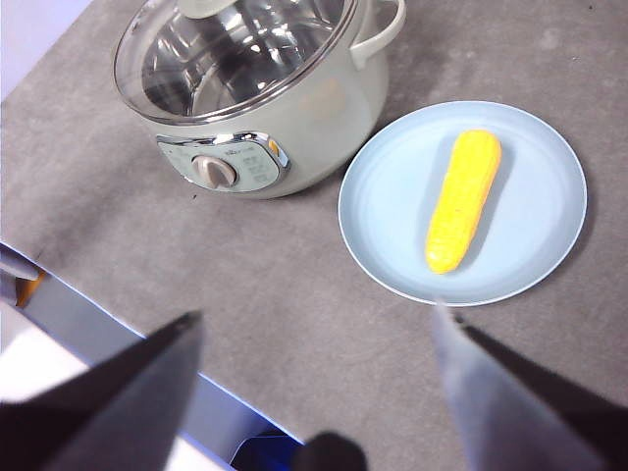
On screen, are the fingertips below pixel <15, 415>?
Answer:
No
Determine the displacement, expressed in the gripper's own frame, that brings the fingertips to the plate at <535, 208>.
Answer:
17.7 cm right, 4.1 cm down, 23.4 cm forward
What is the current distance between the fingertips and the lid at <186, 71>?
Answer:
Approx. 41.5 cm
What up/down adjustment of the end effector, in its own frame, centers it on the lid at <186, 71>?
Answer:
6.3 cm up
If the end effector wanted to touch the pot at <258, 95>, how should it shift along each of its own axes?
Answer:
4.7 cm left, 4.9 cm up, 23.4 cm forward
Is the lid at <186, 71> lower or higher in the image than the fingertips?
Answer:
Higher
